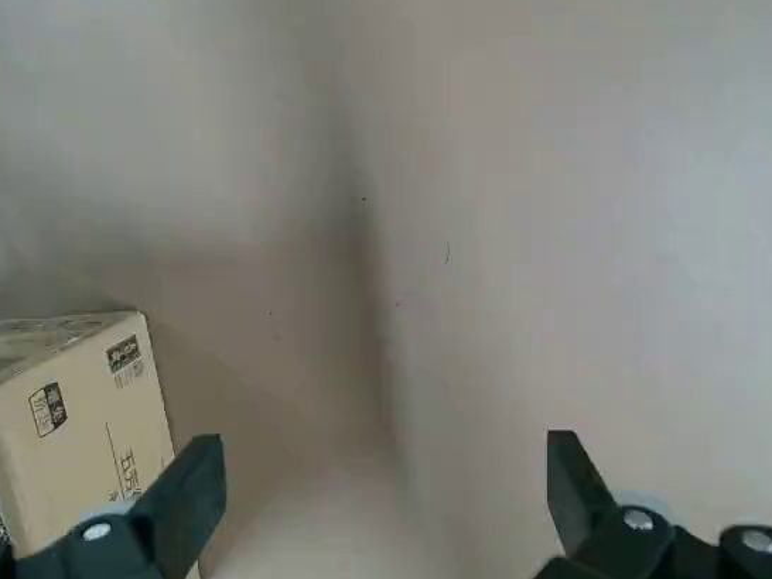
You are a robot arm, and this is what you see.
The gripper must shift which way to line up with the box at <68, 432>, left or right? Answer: Pretty sure it's left.
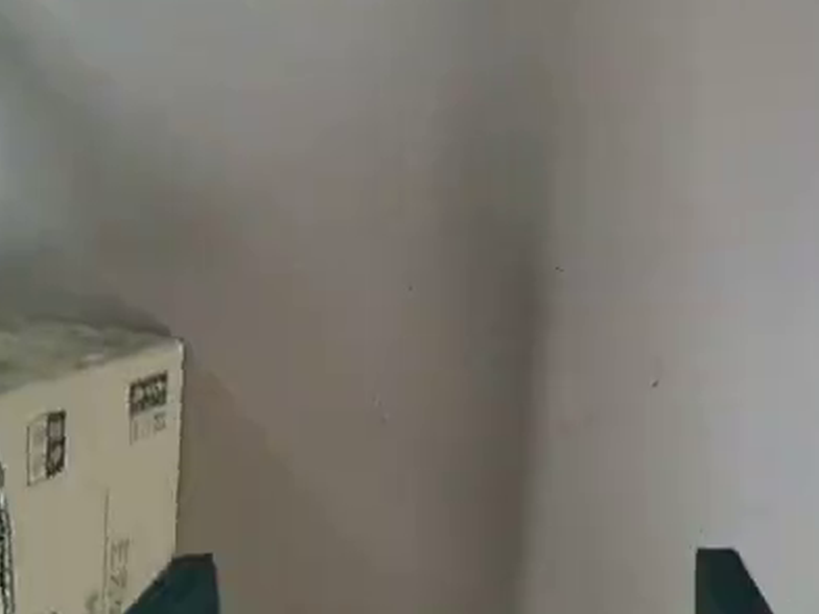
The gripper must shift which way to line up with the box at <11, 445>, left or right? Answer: Pretty sure it's left.
